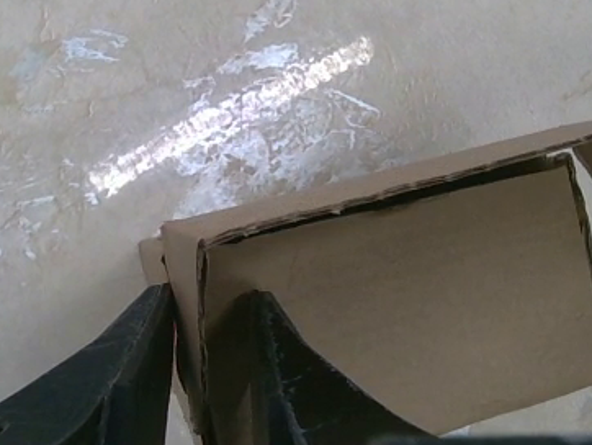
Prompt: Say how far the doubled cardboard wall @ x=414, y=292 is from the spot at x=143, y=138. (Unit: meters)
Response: 0.129 meters

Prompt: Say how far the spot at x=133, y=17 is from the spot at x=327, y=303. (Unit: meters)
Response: 0.149 meters

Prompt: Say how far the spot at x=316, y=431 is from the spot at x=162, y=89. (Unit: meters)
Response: 0.193 meters

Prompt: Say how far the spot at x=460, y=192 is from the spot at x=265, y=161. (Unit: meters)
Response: 0.107 meters

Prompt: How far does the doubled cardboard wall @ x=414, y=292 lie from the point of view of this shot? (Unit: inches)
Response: 6.3 inches

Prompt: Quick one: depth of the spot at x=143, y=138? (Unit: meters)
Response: 0.241 meters

